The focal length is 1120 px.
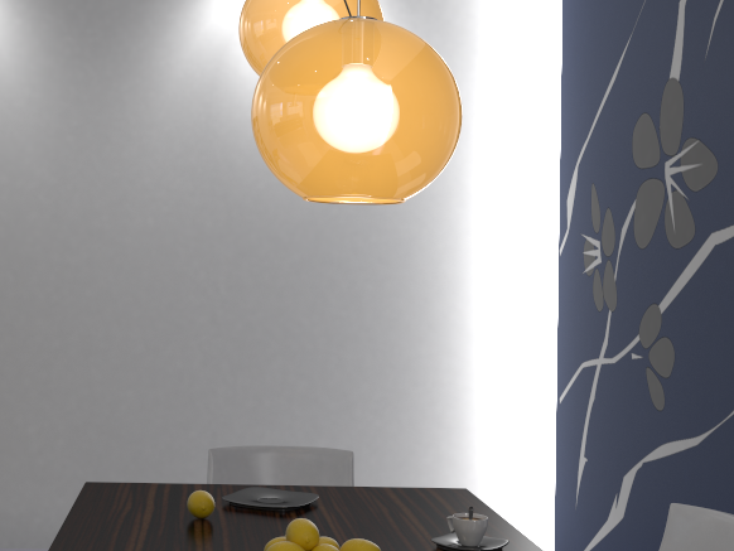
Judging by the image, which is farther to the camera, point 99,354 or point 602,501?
point 99,354

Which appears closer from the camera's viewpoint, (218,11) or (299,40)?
(299,40)

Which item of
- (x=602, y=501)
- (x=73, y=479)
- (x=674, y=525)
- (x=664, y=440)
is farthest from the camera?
(x=73, y=479)

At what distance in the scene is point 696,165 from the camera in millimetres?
4127

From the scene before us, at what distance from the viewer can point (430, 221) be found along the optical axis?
586 cm

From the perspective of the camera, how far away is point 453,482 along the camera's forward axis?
588 cm

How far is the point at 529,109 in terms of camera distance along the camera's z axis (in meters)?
5.94

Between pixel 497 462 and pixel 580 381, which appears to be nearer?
pixel 580 381

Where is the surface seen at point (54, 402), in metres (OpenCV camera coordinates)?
(-1.57, 0.64, 5.57)

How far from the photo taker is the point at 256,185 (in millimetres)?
5726

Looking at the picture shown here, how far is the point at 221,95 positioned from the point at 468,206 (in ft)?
4.63

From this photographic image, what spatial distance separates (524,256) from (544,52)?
1087 millimetres

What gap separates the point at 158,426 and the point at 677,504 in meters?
3.11

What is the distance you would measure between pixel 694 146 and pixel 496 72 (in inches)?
76.1

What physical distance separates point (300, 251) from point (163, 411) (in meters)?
1.07

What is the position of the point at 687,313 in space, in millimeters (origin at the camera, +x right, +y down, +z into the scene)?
(1160, 134, 4188)

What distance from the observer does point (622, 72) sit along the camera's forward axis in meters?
4.85

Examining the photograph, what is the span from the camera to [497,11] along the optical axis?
5.92m

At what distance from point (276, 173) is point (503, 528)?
1378mm

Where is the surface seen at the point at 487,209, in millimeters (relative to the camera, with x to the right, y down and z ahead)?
(626, -345, 5910)

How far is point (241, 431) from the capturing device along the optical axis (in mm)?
5718

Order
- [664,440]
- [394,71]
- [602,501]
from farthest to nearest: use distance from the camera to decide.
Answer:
[602,501], [664,440], [394,71]

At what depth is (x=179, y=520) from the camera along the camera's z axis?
2.79 metres
